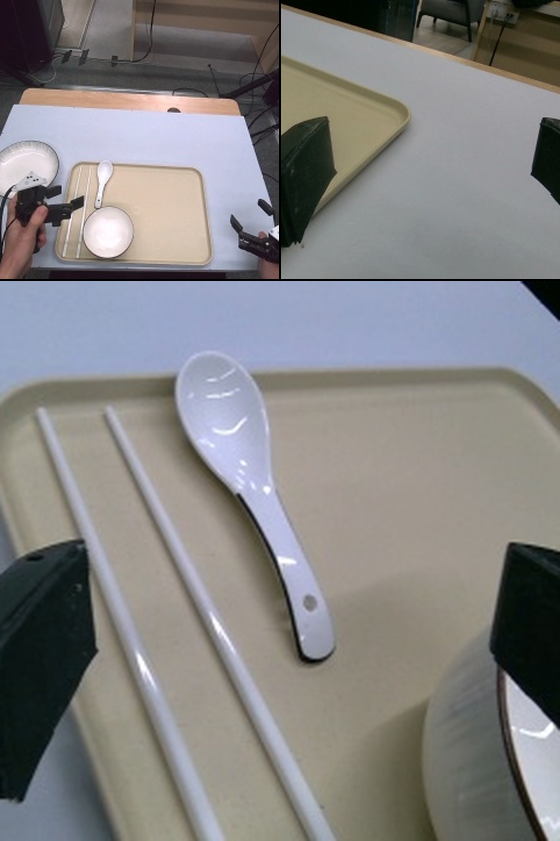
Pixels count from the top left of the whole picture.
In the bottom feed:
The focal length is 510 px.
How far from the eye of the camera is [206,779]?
0.487 ft

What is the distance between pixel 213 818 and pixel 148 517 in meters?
0.105

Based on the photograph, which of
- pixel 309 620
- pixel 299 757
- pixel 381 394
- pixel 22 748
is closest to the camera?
pixel 22 748

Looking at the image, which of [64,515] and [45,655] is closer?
[45,655]

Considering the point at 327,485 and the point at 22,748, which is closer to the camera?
the point at 22,748

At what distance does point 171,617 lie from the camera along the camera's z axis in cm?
17.1

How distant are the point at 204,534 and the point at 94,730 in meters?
0.084

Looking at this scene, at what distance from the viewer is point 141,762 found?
14.2 cm

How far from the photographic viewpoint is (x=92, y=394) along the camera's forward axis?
0.649ft

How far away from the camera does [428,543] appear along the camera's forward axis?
0.837ft

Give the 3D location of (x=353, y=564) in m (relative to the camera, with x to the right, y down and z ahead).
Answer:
(0.032, 0.002, 0.224)

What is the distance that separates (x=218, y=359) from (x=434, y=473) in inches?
5.47

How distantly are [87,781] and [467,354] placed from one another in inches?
15.63

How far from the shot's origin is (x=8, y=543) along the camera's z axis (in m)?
0.161

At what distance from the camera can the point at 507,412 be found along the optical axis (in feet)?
1.208

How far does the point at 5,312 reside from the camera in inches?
8.40

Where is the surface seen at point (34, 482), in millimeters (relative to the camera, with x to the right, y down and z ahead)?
(-87, -28, 173)
